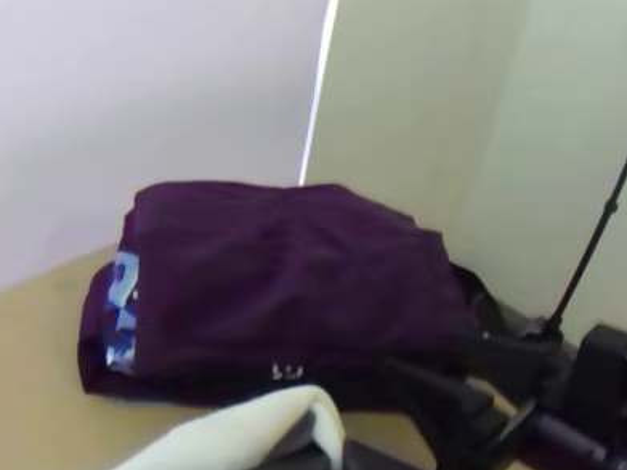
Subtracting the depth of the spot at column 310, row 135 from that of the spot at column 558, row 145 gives 575mm.
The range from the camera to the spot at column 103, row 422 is 444mm.
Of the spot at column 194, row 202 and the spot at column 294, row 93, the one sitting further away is the spot at column 294, row 93.
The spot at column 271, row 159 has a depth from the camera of 1042mm.
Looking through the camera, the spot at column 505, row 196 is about 1864mm away.
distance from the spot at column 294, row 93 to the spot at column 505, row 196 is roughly 1122mm
